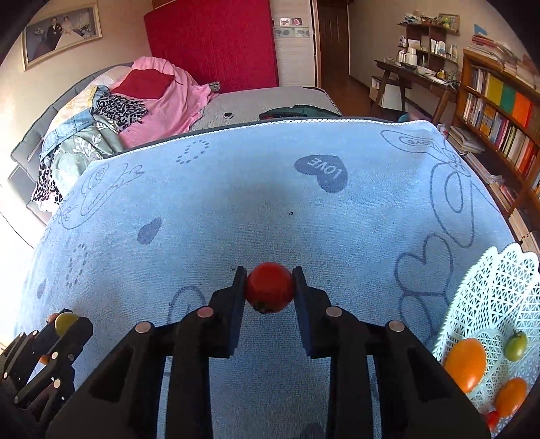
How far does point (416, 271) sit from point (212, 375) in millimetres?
184

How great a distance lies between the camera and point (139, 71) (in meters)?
1.154

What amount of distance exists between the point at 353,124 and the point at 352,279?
0.293 metres

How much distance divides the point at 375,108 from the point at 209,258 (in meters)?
2.892

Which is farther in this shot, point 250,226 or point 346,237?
point 250,226

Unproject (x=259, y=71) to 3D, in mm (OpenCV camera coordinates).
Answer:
(-106, -1950, 2197)

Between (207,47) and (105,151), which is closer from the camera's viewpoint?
(105,151)

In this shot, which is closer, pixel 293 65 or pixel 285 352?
pixel 285 352

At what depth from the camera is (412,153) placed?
24.4 centimetres

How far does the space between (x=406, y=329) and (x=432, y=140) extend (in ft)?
1.212

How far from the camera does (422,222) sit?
0.170 m

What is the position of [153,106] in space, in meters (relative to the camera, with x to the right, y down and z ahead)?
(-0.715, -0.722, 1.015)

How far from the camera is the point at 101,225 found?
219 millimetres

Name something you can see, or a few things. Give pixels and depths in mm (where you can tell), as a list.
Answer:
- red tomato [269, 287]: 106 mm
- towel [270, 209]: 208 mm
- white lattice basket [500, 287]
- bookshelf [500, 111]
- desk [415, 74]: 1001 mm

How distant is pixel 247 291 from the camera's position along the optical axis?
0.109m

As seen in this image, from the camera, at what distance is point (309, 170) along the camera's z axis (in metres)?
0.243

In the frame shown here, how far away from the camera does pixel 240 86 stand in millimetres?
2330

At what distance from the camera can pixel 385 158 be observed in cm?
24.3
